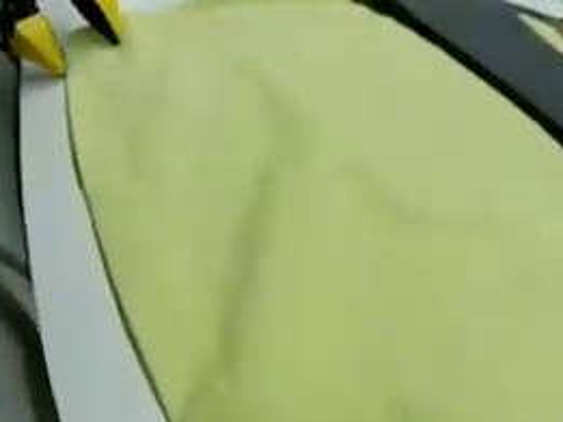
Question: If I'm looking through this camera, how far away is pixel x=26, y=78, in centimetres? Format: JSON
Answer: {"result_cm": 27.7}

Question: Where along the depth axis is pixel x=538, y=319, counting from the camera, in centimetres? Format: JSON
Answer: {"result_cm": 14.7}

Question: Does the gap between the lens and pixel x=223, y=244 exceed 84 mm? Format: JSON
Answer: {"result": true}

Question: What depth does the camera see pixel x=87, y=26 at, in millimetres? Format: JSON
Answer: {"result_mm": 315}

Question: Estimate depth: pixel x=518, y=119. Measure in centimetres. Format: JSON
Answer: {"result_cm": 23.5}

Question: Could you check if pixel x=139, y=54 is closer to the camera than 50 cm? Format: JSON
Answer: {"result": true}

